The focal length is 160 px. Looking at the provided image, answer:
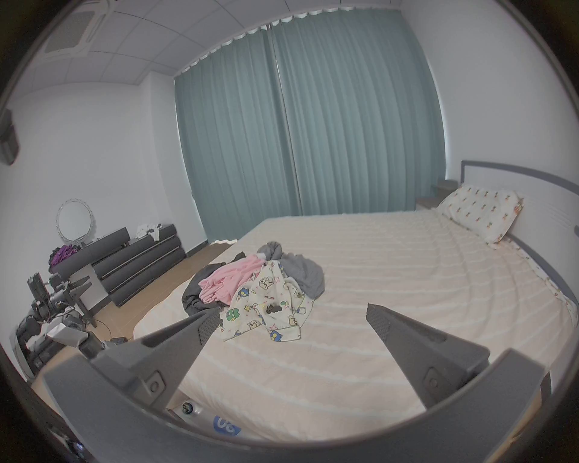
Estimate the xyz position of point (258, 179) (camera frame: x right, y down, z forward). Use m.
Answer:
(-0.371, -0.620, 1.807)

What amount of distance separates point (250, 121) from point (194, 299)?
6.017 feet

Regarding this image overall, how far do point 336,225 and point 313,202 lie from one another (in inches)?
25.08

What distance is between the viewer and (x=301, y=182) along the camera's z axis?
1665 millimetres

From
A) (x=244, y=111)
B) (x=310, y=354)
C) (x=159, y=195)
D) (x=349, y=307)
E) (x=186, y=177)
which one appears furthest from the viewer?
(x=186, y=177)

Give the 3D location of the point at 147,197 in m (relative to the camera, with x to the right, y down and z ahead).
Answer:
(-2.035, -0.485, 1.721)

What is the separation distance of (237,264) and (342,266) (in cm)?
46.1

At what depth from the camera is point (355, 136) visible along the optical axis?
133.4cm

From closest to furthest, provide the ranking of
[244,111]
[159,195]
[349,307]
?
[349,307] < [244,111] < [159,195]

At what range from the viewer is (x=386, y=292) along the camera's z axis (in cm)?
46.8

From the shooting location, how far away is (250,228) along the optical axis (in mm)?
2122

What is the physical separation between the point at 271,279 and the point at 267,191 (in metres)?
1.468

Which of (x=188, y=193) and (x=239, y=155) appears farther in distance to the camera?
(x=188, y=193)

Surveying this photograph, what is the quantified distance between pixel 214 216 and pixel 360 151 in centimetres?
210.7

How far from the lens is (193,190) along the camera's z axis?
213.2 cm

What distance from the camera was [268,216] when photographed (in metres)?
1.952

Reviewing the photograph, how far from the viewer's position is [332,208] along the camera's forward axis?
1679 millimetres

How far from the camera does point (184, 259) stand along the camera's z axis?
204.9cm

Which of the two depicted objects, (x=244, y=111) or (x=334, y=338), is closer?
(x=334, y=338)

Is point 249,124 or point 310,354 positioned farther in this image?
point 249,124

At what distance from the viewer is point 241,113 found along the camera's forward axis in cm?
152.6

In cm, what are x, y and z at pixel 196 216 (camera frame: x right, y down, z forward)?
(-146.3, -23.4, 223.0)

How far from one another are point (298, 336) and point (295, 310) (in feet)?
0.336
